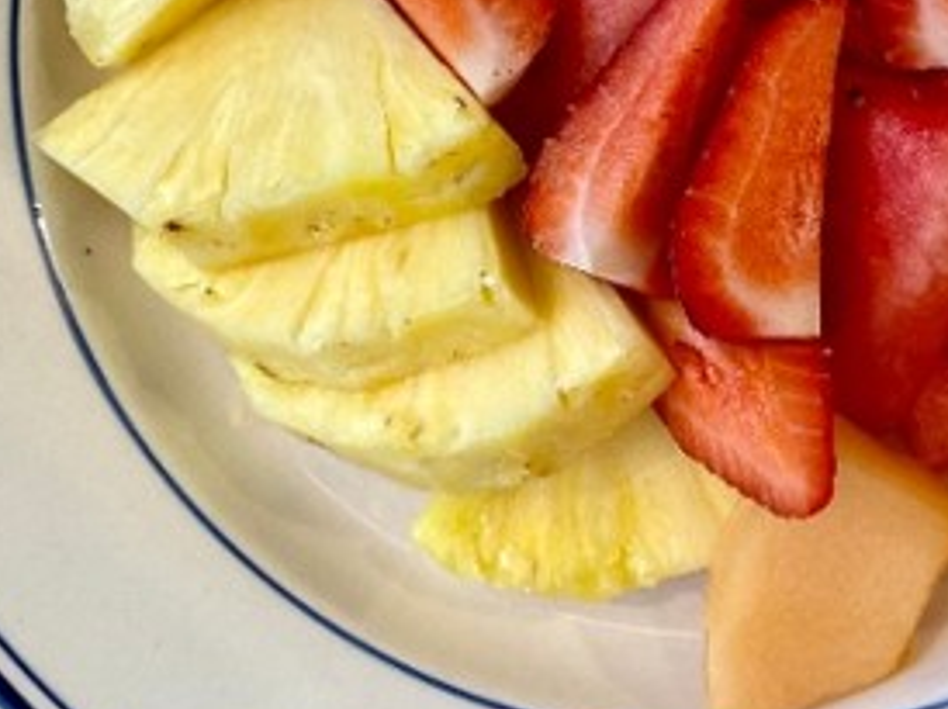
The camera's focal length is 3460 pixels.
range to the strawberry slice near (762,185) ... 53.1 centimetres.
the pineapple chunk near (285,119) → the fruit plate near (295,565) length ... 7.9 centimetres.
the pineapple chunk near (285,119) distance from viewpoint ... 52.9 centimetres.
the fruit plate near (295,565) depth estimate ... 56.0 centimetres.
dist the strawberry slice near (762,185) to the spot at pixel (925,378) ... 4.4 centimetres.
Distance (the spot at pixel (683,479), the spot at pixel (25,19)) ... 12.8 centimetres.
